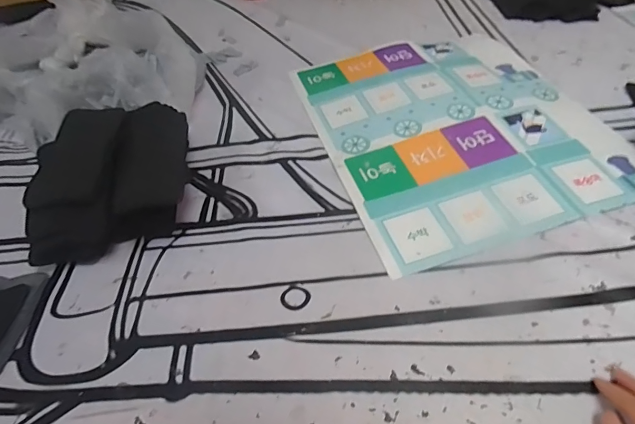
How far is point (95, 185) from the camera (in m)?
0.471
